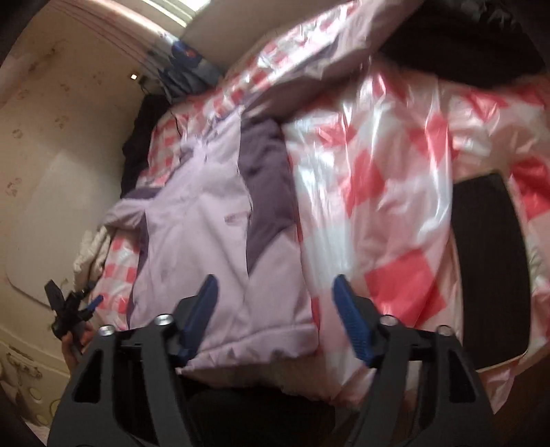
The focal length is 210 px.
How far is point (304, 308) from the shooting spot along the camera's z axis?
0.665 ft

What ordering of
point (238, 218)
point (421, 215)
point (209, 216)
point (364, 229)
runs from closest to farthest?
point (421, 215) < point (364, 229) < point (238, 218) < point (209, 216)

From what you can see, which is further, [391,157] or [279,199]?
[279,199]

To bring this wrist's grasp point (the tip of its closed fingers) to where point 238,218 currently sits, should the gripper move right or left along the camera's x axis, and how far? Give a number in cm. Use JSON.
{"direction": "left", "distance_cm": 5.5}

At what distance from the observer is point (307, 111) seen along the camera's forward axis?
1.208 ft

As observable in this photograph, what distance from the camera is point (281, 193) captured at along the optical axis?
288mm

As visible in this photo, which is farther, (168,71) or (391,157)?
(168,71)

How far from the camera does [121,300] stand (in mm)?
545

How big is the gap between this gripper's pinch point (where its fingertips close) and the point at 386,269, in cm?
11.1

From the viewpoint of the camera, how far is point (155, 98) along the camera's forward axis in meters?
1.01

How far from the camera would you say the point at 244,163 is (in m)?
0.38

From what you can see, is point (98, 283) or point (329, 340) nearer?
point (329, 340)

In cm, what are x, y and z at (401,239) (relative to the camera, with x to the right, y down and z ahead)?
(11.9, 1.4, 17.2)

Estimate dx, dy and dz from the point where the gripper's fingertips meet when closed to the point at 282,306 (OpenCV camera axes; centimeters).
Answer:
(0.8, 4.9, 8.1)

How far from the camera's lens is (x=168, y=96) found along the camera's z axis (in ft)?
3.21

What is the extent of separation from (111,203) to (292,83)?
114.8 centimetres

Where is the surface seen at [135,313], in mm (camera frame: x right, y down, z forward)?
(-390, 254, 473)

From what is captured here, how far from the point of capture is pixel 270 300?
222 millimetres

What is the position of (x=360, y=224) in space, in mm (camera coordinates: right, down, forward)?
(88, 1, 203)

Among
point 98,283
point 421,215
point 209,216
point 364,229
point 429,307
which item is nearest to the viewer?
point 429,307

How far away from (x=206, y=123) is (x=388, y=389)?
3.163 feet

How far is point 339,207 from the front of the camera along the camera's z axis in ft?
0.76

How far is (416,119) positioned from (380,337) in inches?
10.51

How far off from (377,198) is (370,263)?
68 mm

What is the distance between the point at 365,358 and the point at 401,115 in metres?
0.28

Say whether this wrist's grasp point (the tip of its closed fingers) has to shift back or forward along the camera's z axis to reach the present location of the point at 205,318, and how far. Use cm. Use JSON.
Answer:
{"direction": "back", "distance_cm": 3.9}

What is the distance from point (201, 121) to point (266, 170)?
696 mm
